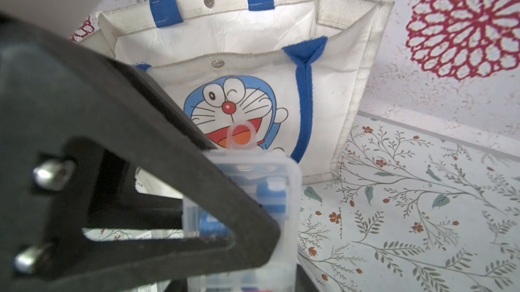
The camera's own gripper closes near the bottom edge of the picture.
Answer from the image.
**Should the hand be moved left or right to match up with the canvas bag at (291, 64)?**
Right.

**gripper pushed 4.6 in where it points... still short of the canvas bag at (291, 64)?**
Yep.

**Need the vertical delta between the gripper's pointing axis and the canvas bag at (291, 64) in end-effector coordinates. Give it in inches.**
Up 2.8 in.

